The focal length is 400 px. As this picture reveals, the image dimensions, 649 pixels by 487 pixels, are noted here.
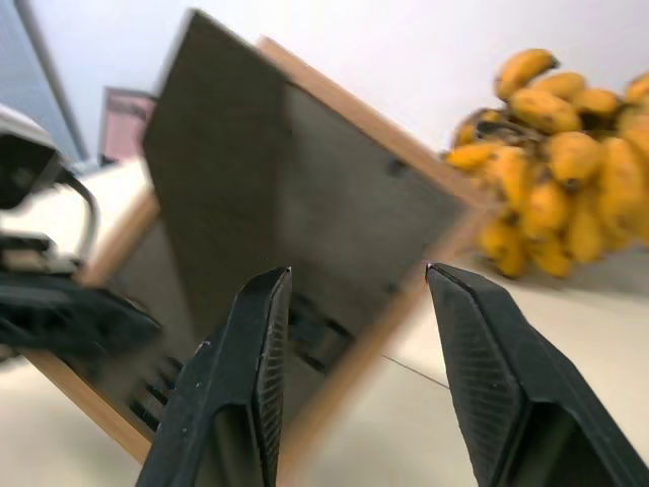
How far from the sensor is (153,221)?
181mm

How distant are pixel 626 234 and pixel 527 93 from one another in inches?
6.89

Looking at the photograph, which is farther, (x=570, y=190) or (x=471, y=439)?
(x=570, y=190)

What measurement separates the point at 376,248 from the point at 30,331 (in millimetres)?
137

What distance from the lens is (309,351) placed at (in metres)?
0.17

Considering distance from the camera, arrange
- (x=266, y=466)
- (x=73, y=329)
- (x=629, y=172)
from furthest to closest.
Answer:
(x=629, y=172) → (x=73, y=329) → (x=266, y=466)

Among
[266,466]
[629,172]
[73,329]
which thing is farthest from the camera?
[629,172]

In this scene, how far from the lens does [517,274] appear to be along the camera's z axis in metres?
0.41

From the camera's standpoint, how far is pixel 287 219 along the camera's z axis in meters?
0.17

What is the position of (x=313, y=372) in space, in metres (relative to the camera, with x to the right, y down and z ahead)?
(-0.003, 0.056, 0.171)

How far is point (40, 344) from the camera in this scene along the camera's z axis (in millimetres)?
148

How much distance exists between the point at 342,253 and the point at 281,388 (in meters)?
0.10

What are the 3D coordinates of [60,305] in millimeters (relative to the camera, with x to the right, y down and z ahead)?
(-98, 24, 149)

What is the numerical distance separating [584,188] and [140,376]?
0.37 metres

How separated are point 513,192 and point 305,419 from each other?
287 mm

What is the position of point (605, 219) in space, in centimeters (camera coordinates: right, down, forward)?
(25.3, -2.1, 34.9)

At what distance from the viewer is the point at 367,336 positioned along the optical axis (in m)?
0.17

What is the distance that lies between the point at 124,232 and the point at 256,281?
4.85 inches

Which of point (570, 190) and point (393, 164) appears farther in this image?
point (570, 190)

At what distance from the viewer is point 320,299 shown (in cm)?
16.9

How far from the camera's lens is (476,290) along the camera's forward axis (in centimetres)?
7.8

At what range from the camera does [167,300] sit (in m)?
0.18

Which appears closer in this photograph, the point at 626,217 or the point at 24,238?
the point at 24,238
